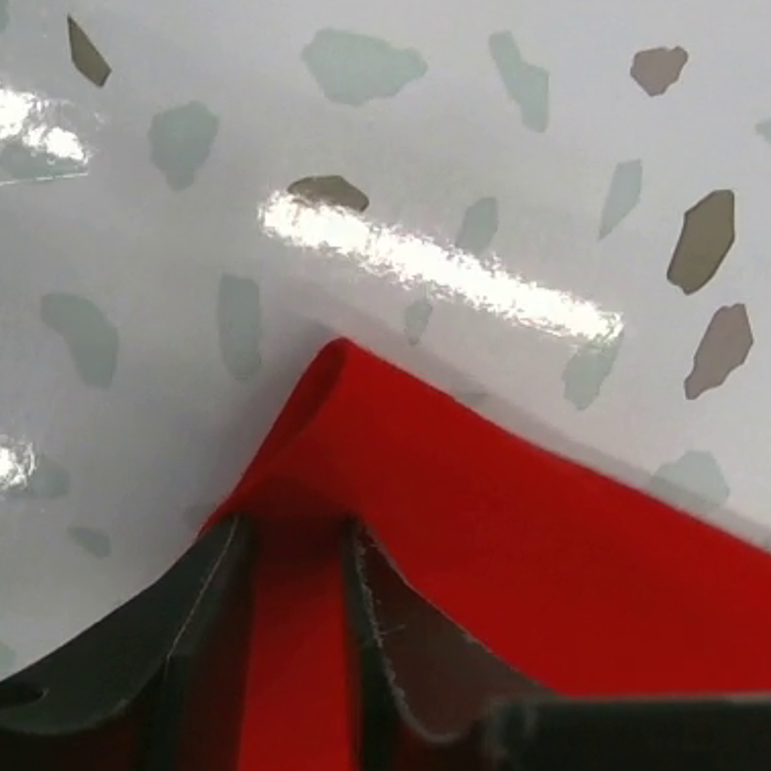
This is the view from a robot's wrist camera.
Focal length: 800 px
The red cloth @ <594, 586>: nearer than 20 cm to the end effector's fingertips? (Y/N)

Y.

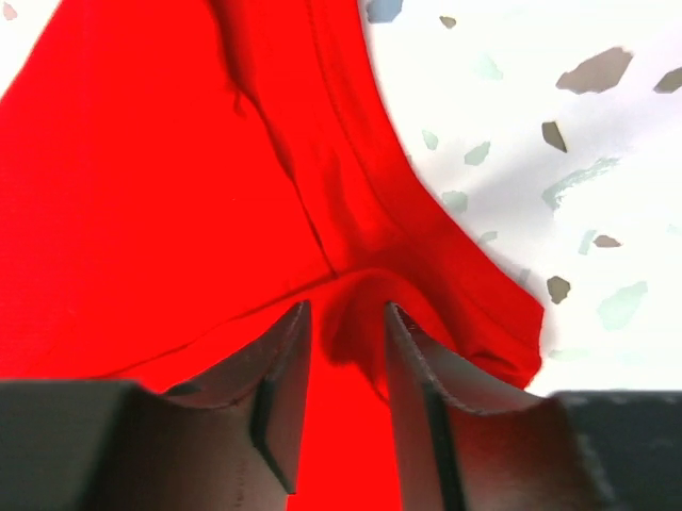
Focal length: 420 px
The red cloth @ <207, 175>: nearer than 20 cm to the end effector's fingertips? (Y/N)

Y.

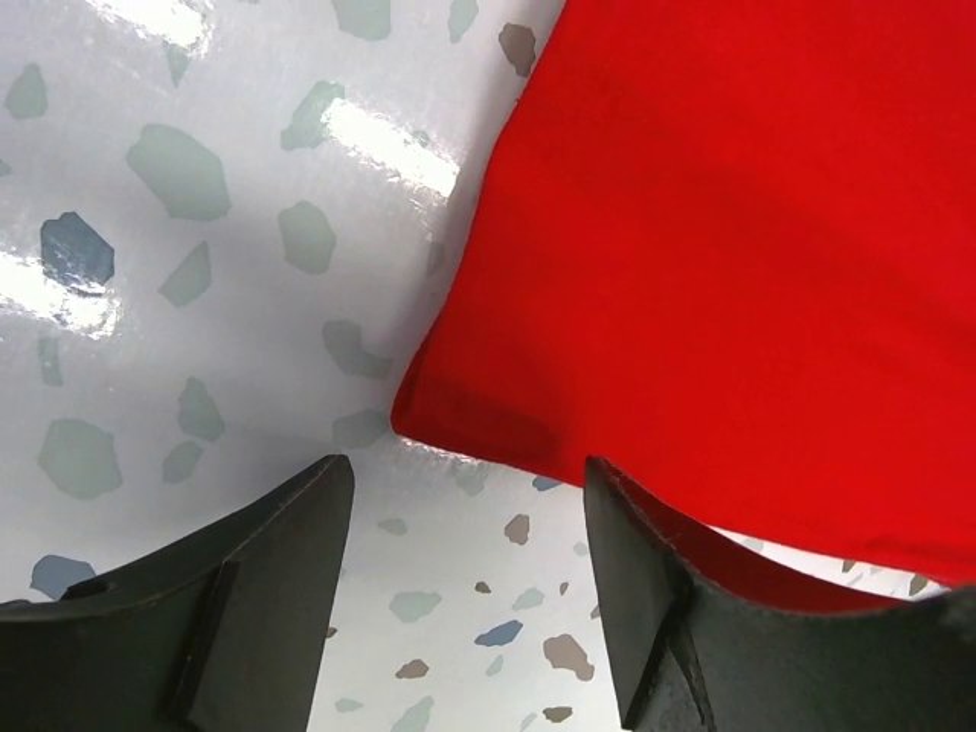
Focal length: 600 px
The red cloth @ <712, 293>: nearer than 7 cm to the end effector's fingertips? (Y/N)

N.

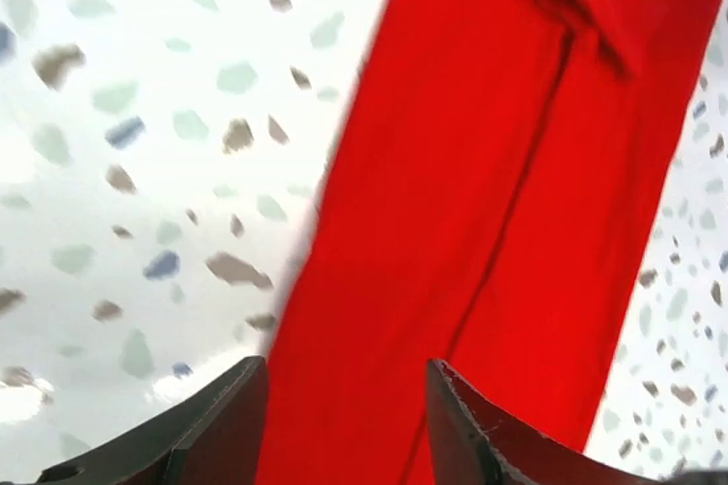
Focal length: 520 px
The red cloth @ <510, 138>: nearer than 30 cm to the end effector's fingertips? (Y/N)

Y.

